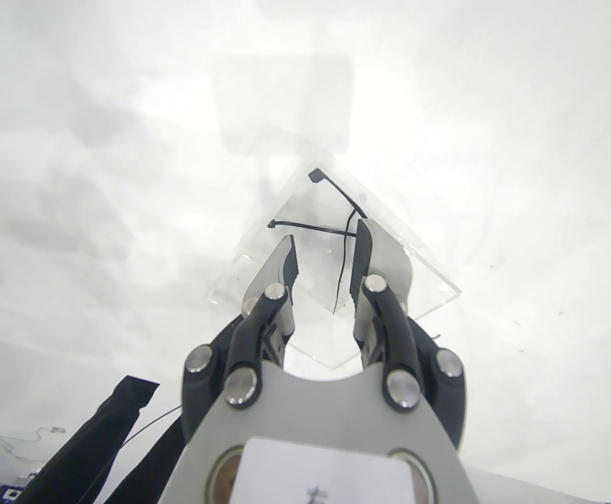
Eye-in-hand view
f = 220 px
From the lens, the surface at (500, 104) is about 9.9 centimetres away.
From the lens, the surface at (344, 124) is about 10.7 centimetres away.
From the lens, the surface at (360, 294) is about 8.3 centimetres away.
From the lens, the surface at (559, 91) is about 9.5 centimetres away.
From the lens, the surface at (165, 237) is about 14.5 centimetres away.
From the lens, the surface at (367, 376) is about 6.1 centimetres away.
